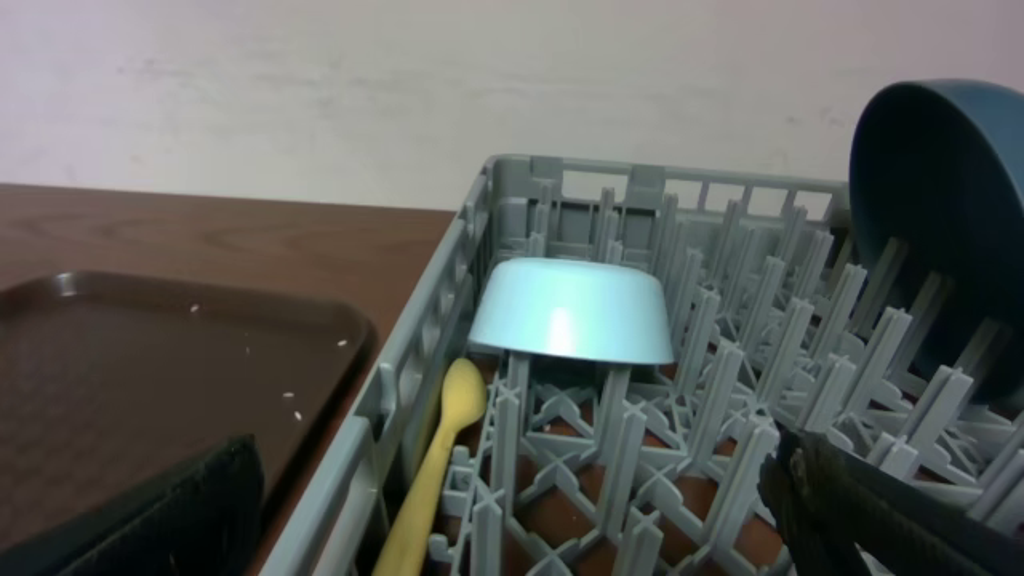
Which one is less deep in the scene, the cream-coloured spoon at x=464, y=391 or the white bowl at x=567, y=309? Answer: white bowl
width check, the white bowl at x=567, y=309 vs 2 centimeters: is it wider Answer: yep
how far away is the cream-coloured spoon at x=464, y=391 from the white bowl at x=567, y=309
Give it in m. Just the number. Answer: 0.088
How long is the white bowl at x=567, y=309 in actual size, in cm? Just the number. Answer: 10.1
